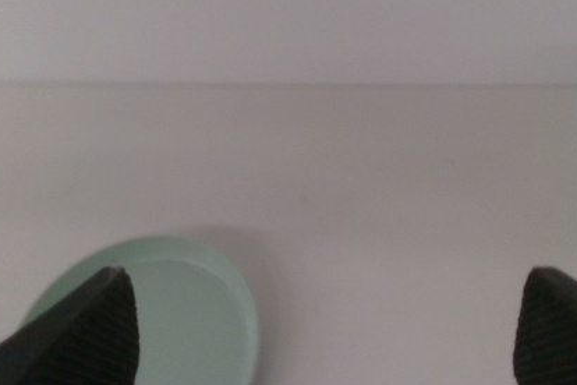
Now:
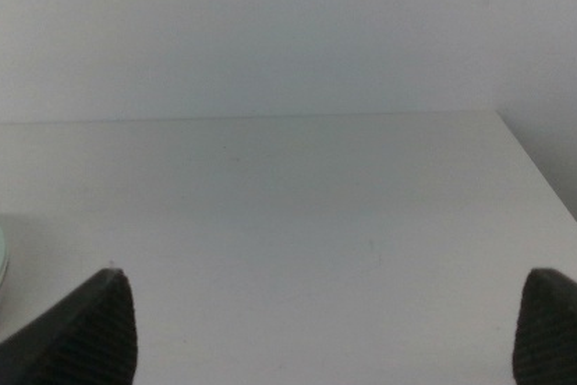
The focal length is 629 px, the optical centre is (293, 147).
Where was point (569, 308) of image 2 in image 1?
on the gripper
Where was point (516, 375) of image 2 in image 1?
on the gripper
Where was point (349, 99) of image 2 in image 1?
out of view
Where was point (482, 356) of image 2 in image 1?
out of view
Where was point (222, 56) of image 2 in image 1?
[442, 46]
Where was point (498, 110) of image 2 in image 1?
out of view
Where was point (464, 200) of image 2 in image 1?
out of view
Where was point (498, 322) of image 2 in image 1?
out of view
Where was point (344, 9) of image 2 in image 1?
out of view
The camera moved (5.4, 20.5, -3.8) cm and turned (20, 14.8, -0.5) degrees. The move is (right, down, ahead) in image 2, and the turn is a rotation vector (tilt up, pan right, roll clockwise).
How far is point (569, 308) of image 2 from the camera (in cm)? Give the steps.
In image 1: it moves with the camera, so can't triangulate
Depth ≈ 9.8 cm
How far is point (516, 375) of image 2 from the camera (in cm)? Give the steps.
In image 1: it moves with the camera, so can't triangulate
Depth ≈ 11.9 cm
